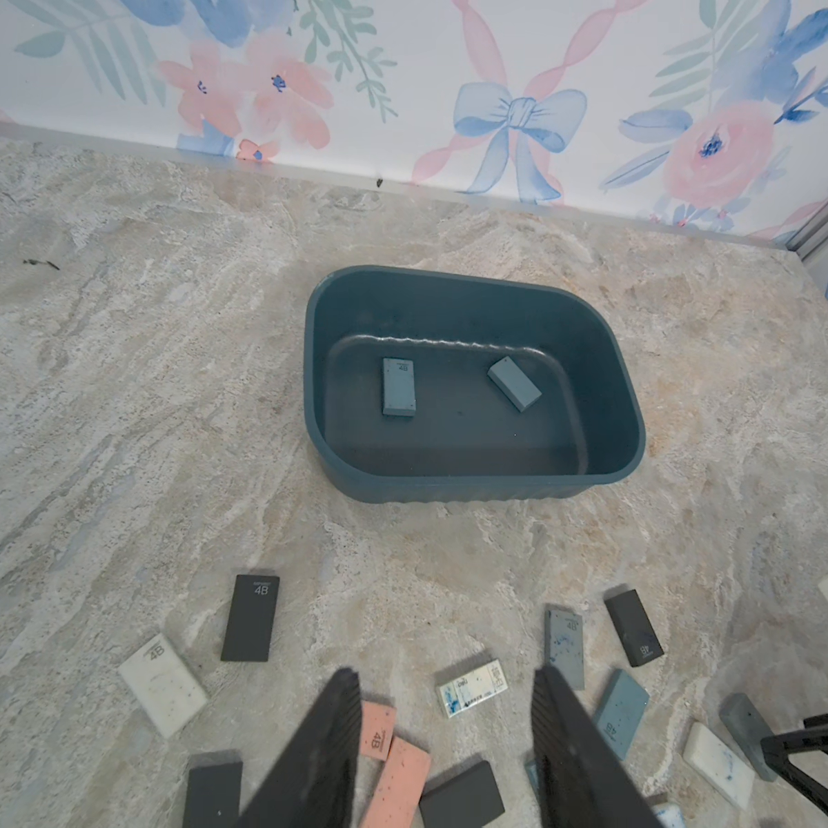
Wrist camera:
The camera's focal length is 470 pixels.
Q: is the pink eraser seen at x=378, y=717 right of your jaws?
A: no
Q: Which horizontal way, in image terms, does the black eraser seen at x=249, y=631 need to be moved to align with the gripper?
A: right
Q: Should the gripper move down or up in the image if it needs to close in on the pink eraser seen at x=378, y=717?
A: down
